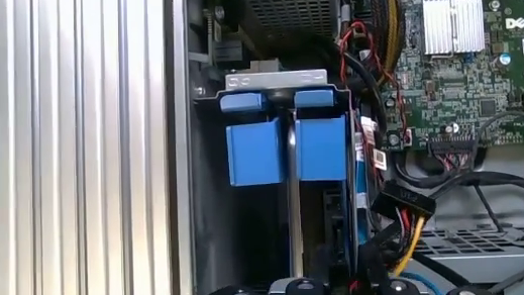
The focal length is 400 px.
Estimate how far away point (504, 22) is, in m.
0.303
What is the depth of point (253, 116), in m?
0.175
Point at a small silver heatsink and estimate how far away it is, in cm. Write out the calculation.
Position in the image: (452, 17)
Edge pixels: (423, 26), (484, 22)
Size in pixels = sqrt((484 - 423)^2 + (26 - 22)^2) = 61 px
Actual size ≈ 4.5 cm
Depth = focal length * actual size / size in pixels = 400 * 4.5 / 61 = 29.5 cm
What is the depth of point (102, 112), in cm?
34.5
